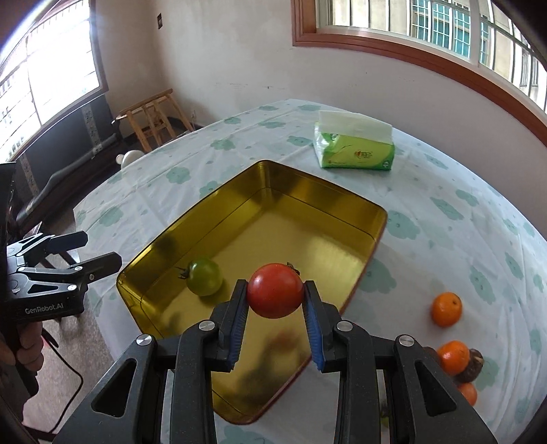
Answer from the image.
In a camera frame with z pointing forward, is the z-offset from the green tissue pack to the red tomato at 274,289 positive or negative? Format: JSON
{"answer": "negative"}
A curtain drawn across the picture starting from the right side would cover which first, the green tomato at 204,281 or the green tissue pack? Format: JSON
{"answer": "the green tissue pack"}
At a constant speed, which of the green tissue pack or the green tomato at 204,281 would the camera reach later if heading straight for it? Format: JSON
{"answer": "the green tissue pack"}
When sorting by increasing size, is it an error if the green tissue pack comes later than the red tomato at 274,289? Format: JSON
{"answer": "no"}
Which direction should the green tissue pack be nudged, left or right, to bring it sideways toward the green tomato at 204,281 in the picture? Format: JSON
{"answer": "left"}
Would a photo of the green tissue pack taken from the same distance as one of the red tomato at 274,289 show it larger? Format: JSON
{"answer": "yes"}
